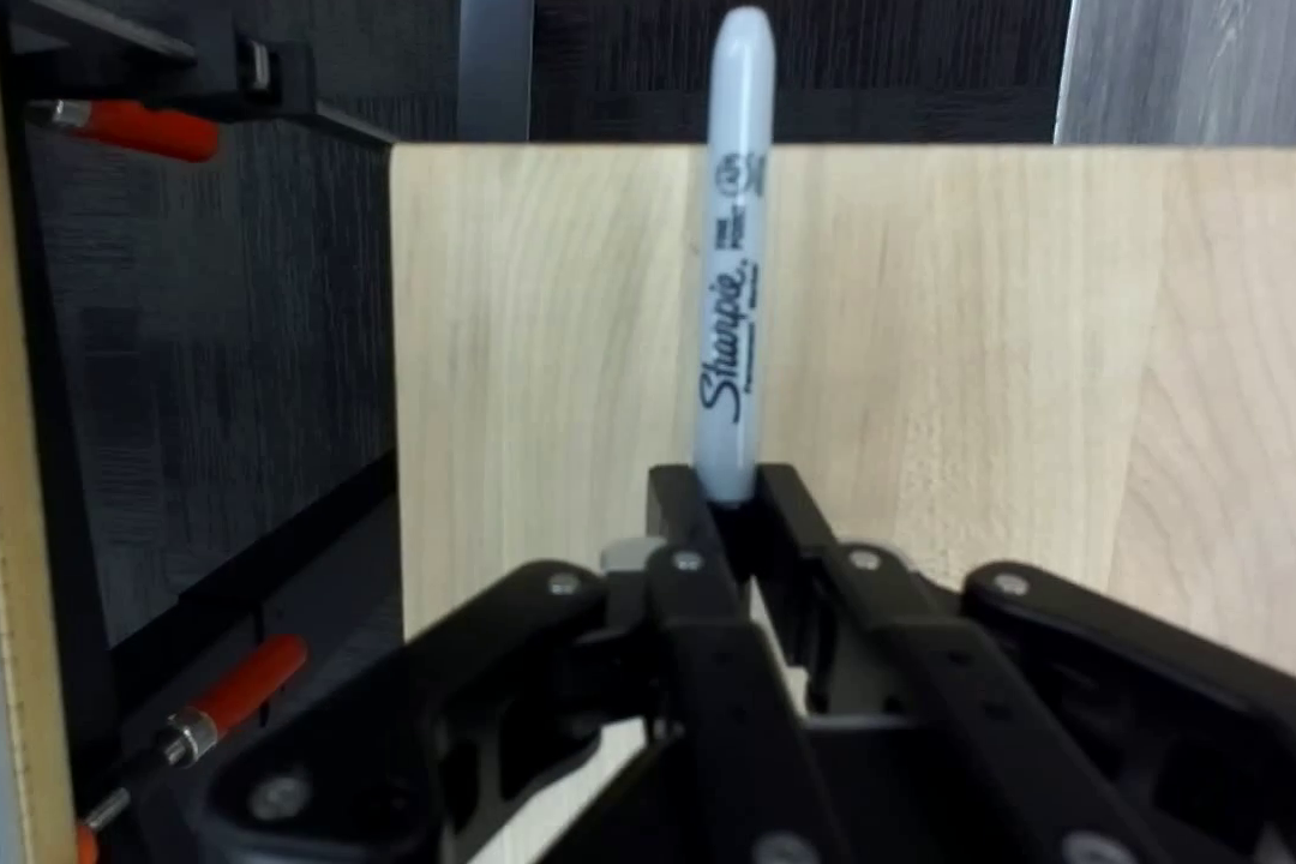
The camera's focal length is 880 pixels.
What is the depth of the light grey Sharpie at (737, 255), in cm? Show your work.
Physical size ≈ 1.1 cm
Endpoints: (701, 254), (764, 257)
Size in the image = √((764 - 701)² + (257 - 254)²) = 63 px
Distance = focal length · physical size / size in the image = 880 · 1.1 / 63 = 15.4 cm
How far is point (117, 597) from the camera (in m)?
1.270
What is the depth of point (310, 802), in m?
0.083
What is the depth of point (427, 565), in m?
0.210
